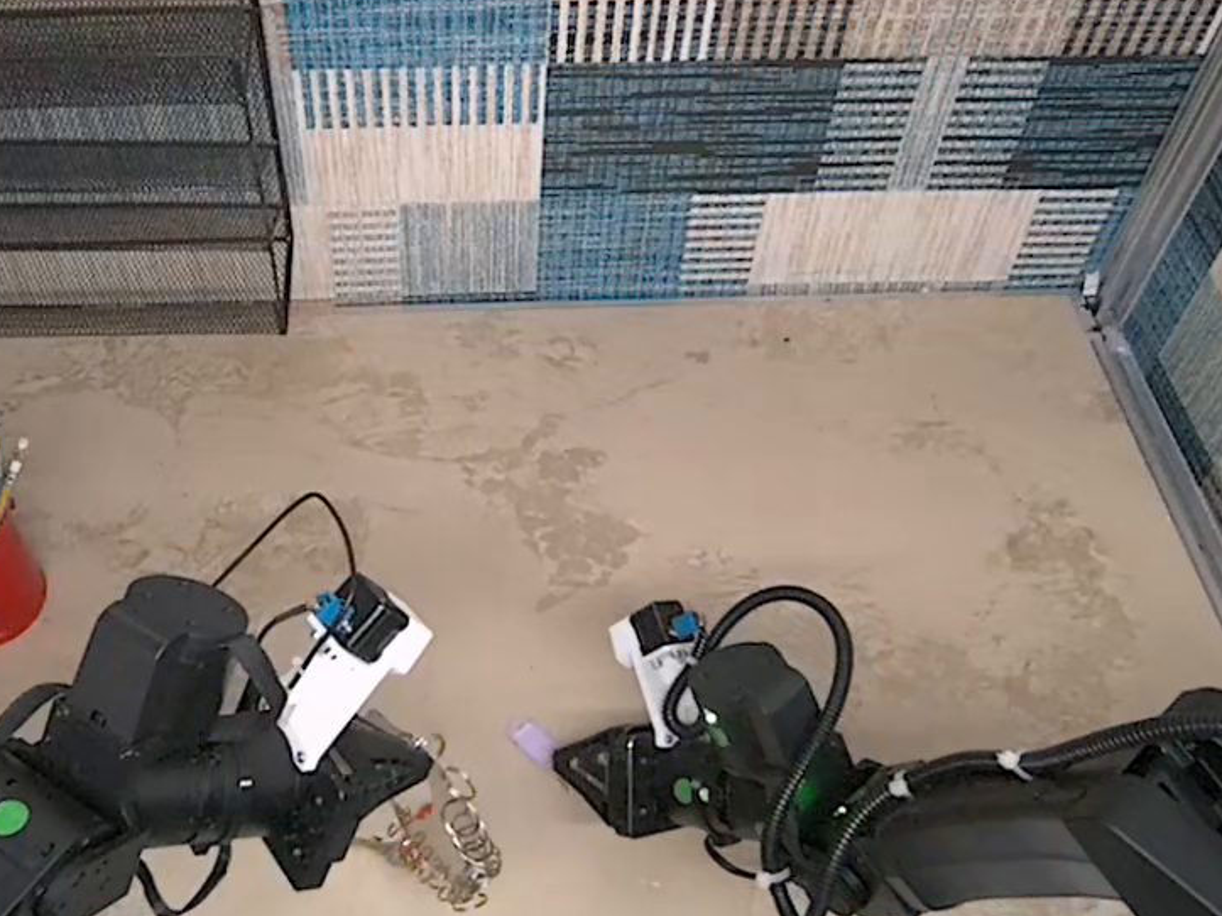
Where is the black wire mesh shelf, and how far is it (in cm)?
(90, 142), 111.5 cm
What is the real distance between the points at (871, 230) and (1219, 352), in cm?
31.1
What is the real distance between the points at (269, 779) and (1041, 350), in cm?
90.4
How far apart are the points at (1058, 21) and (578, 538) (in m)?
0.57
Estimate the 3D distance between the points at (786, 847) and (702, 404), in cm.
52.3
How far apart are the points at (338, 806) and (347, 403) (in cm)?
59.2
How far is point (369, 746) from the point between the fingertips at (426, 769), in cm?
7.3
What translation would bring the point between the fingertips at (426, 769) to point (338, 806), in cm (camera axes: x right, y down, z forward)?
-4.0, -0.9, -10.3
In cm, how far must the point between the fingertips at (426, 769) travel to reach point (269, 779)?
12.4
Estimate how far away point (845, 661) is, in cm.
75.9
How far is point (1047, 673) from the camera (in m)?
0.99
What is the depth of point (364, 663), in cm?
62.6
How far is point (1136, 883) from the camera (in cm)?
49.4
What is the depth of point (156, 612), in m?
0.56
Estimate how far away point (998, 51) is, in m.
1.07
